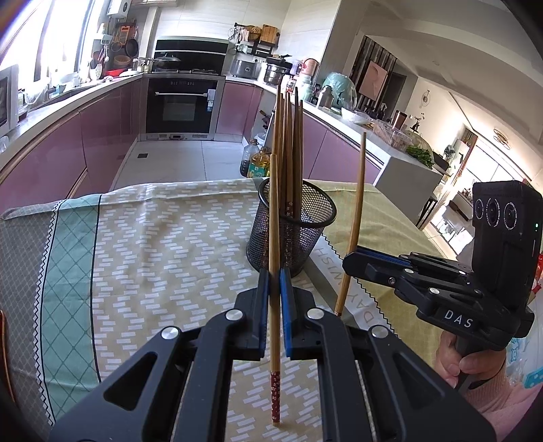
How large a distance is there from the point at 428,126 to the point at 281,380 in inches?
212.63

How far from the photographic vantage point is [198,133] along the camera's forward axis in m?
2.118

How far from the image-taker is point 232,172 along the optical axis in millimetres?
1821

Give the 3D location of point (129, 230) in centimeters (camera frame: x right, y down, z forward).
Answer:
(-19.1, 1.3, 23.2)

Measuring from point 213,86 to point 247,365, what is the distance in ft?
7.570

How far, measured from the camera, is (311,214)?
0.255 meters

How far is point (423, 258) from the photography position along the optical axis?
0.485 feet

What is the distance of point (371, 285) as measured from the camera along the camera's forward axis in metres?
0.278

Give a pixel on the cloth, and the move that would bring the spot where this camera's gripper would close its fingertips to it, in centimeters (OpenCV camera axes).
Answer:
(153, 238), offset (-15.4, -1.1, 10.7)

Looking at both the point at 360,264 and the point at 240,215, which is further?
the point at 240,215

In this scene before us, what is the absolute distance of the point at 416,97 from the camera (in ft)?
10.370

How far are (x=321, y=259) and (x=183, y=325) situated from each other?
0.676 ft

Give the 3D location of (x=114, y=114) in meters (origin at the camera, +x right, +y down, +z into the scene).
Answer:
(-1.125, -0.753, 1.022)

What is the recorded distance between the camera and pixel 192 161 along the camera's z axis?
180.6cm

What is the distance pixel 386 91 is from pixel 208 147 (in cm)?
354.5

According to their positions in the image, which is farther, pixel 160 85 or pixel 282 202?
pixel 160 85

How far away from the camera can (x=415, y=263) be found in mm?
140

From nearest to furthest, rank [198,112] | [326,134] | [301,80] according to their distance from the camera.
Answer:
[326,134], [301,80], [198,112]
